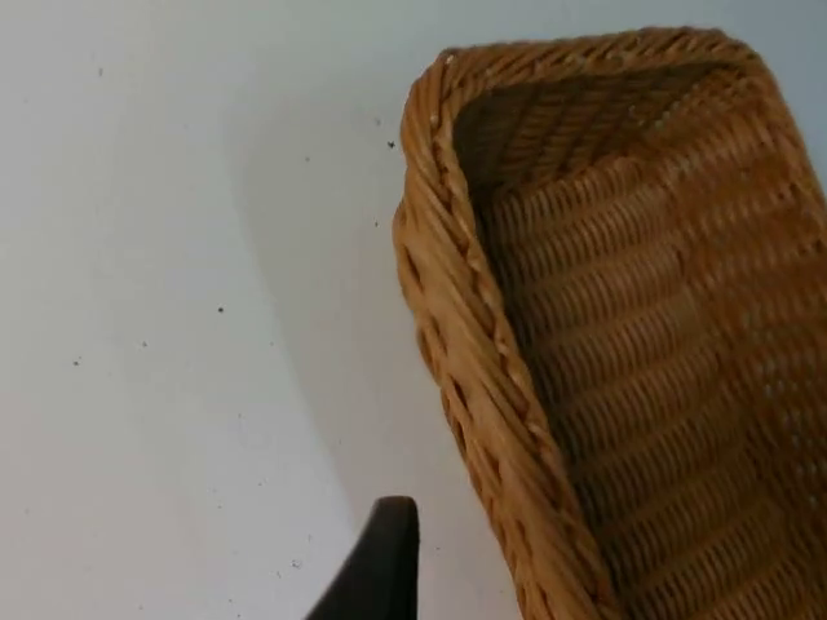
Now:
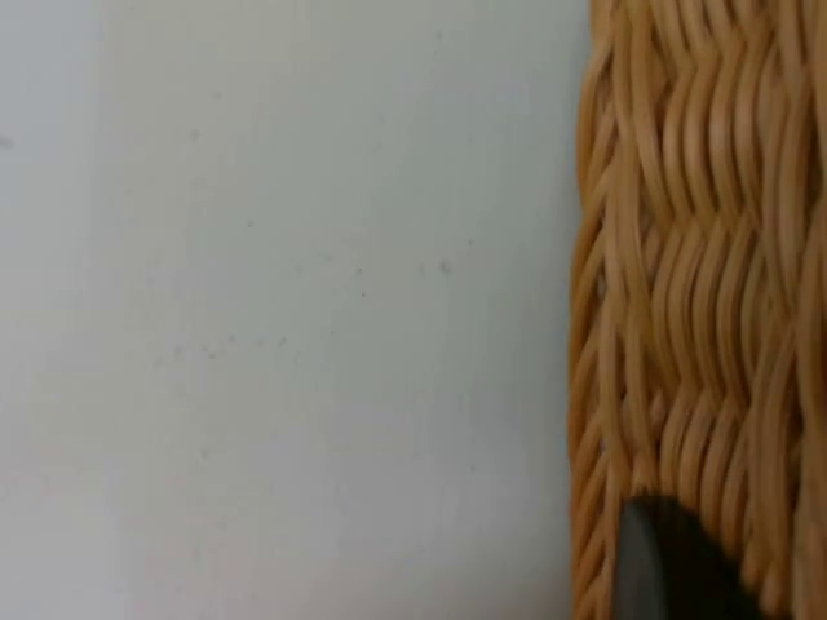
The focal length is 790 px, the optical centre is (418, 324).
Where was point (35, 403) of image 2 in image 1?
out of view
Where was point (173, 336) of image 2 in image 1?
out of view
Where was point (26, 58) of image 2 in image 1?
out of view
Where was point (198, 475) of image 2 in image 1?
out of view
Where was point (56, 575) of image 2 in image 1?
out of view
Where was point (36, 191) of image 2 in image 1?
out of view
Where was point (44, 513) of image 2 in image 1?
out of view
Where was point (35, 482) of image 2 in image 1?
out of view
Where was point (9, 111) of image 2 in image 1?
out of view
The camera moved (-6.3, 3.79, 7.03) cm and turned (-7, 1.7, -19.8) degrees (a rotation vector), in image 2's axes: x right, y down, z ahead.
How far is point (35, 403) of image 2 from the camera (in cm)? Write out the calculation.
In image 1: out of view, so can't triangulate
Depth by eye ~ 13.6 cm
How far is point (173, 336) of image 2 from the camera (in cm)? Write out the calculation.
In image 1: out of view, so can't triangulate
Depth by eye ~ 14.8 cm
